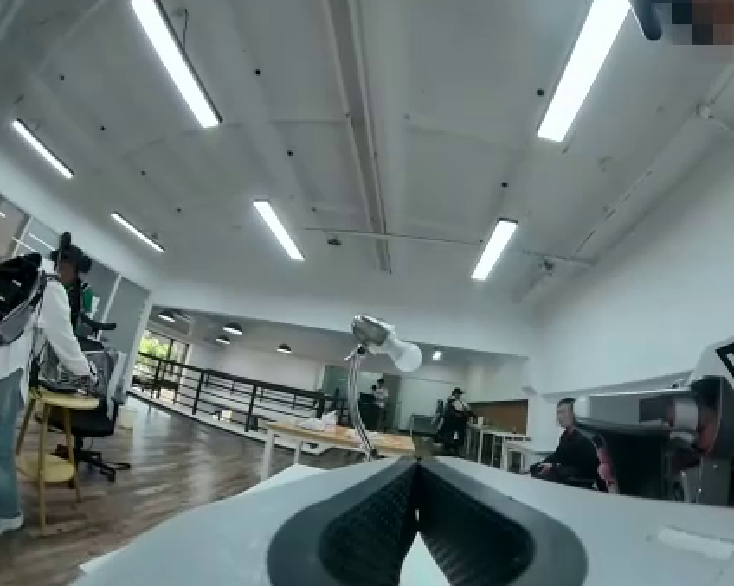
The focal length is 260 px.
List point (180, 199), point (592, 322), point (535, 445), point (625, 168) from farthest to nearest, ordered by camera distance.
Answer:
point (180, 199) → point (535, 445) → point (592, 322) → point (625, 168)

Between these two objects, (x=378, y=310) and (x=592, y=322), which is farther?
(x=378, y=310)

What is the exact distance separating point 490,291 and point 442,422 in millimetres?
2795

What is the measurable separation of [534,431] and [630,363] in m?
2.327

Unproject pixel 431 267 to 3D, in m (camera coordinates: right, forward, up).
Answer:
(1.091, 4.359, 0.459)

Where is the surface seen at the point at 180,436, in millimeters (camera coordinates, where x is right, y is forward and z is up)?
(-2741, 3087, -1927)

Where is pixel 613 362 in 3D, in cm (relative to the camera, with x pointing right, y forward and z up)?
(261.2, 197.4, -67.7)

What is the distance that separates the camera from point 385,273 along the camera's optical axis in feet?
15.811

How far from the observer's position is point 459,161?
2.469m

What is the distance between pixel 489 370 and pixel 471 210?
144.27 inches

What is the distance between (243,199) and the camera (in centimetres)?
405.1

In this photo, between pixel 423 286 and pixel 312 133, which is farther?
pixel 423 286

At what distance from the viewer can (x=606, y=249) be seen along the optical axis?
236.5 centimetres

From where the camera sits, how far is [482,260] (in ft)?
9.424

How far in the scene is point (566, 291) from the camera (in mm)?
3138

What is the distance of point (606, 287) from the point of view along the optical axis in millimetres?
2289

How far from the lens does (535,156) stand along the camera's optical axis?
2.052 metres

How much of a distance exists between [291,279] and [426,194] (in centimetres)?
310.0

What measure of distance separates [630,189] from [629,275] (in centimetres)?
91.8

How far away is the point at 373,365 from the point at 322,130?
4.201m

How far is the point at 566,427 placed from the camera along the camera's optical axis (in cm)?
153.2

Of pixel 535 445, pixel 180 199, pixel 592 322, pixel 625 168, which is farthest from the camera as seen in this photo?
pixel 180 199

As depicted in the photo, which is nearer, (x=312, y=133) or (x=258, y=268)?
(x=312, y=133)
